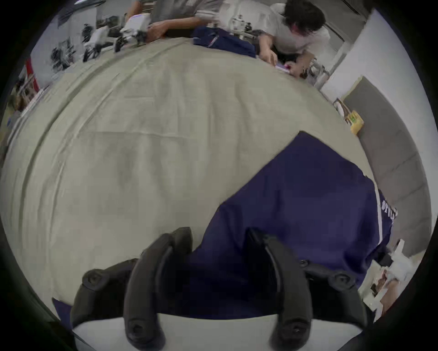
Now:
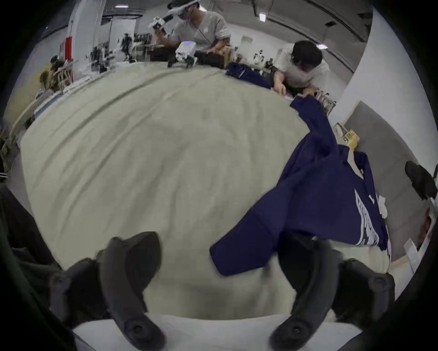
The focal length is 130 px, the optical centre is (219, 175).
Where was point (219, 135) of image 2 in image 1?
[140, 232]
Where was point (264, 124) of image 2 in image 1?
[239, 152]
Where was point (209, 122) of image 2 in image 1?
[122, 195]
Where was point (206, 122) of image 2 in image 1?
[117, 195]
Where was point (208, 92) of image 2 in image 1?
[142, 91]
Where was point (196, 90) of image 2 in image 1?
[124, 91]
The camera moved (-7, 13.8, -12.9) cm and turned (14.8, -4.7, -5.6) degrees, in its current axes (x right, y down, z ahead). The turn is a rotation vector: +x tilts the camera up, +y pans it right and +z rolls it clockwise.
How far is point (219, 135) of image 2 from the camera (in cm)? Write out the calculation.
In image 1: (140, 232)
Lens distortion: too large to triangulate
Estimated depth ≈ 21.6 cm
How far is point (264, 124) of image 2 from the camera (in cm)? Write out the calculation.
In image 1: (239, 152)
Lens distortion: too large to triangulate
Estimated depth ≈ 28.4 cm
